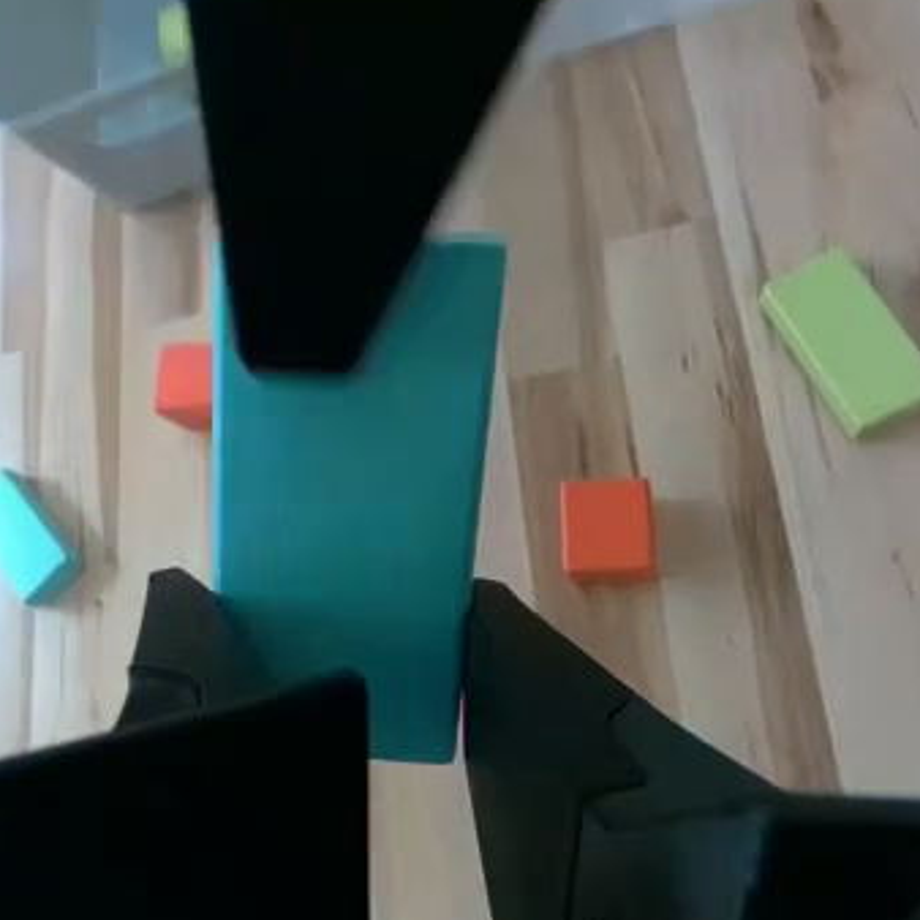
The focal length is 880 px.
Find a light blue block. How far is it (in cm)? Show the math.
Position in the image: (349, 455)
Edges: (215, 475), (477, 502)
Apparent size = sqrt((477 - 215)**2 + (502 - 475)**2) = 263 px
True size ~ 2.8 cm
Depth = focal length * true size / apparent size = 880 * 2.8 / 263 = 9.4 cm
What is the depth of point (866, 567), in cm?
28.8
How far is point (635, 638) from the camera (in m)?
0.307
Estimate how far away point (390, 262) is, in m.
0.083
